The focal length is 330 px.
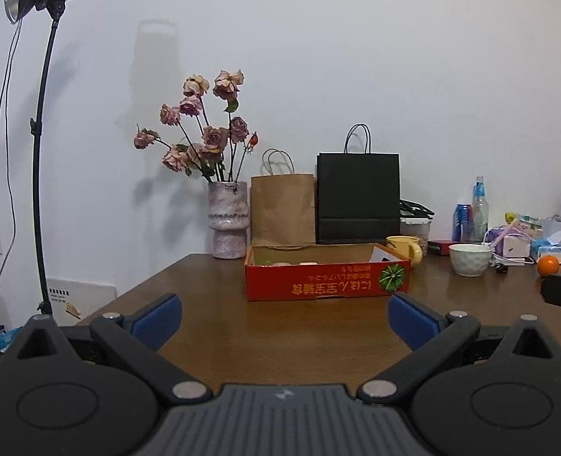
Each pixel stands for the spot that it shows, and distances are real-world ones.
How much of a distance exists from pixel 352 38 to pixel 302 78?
0.823ft

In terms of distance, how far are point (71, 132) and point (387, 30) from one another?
4.349ft

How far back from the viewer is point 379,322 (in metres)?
0.494

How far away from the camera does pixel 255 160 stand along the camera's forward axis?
108.2 centimetres

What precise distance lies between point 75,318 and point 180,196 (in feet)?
2.513

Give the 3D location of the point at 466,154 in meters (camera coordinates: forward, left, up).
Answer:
(1.027, -0.681, 0.264)

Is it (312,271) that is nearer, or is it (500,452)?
(500,452)

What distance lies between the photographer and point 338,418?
52 mm

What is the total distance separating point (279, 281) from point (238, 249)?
436 millimetres

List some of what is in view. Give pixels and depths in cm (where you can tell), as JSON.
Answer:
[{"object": "yellow mug", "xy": [405, 249]}, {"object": "brown table", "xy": [279, 334], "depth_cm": 46.4}, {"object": "black paper bag", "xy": [358, 199], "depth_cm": 96.6}, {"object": "brown paper bag", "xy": [283, 210], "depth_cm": 103.0}, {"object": "white bowl", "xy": [470, 259], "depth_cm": 69.1}, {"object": "light stand", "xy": [36, 151], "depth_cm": 78.3}]

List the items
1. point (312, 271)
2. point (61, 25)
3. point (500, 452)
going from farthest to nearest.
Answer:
1. point (61, 25)
2. point (312, 271)
3. point (500, 452)

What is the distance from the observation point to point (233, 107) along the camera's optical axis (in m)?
0.818

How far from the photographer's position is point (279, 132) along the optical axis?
41.98 inches

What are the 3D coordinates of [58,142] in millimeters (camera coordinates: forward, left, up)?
(1126, 961, 359)

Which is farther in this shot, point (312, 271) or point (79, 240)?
point (79, 240)

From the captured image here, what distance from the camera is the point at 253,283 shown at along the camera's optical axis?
0.607 metres

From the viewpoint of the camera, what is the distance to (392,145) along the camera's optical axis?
3.432 feet

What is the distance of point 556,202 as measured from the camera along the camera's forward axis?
3.330 ft
